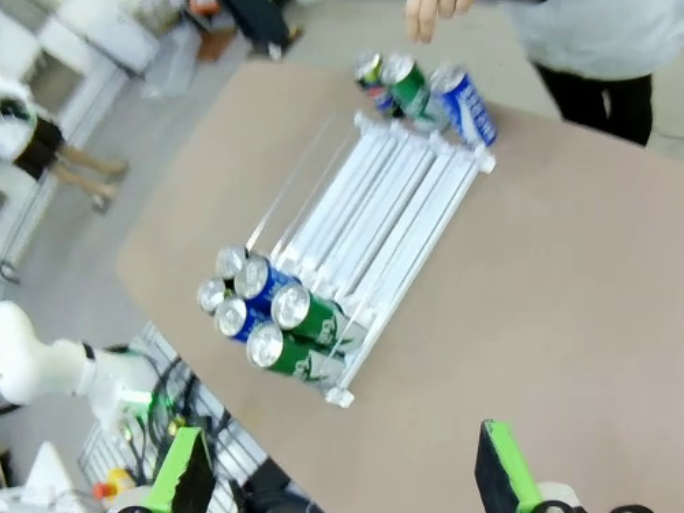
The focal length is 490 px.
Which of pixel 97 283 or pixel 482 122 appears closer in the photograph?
pixel 482 122

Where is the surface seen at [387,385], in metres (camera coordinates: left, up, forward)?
(-0.055, -0.159, 0.595)

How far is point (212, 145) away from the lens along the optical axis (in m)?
1.027

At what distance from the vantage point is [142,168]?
309.8cm

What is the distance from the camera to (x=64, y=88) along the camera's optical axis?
11.995ft

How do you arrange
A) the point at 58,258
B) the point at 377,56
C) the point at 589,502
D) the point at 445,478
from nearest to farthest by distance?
the point at 589,502 → the point at 445,478 → the point at 377,56 → the point at 58,258

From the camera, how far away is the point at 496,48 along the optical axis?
188.8 centimetres

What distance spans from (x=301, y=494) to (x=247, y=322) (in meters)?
0.369

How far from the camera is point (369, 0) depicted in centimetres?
250.5

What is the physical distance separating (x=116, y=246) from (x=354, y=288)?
2.649 m

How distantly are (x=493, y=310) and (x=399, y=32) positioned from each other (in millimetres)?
2055

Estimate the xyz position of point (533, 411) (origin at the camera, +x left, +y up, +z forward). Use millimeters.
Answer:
(-206, -166, 490)

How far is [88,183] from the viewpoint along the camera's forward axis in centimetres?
309.1

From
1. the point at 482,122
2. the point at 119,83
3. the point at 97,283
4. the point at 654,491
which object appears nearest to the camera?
the point at 654,491

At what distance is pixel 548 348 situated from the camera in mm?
508

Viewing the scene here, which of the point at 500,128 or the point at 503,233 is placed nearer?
the point at 503,233

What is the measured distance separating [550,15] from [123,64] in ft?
12.898

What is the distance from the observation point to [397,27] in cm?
227.1

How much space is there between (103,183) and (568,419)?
357.4cm

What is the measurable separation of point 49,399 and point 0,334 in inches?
98.24

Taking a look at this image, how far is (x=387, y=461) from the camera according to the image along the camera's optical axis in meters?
0.555

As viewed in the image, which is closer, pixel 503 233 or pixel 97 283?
pixel 503 233

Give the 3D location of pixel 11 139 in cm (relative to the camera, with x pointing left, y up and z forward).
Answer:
(193.2, 70.2, 240.1)
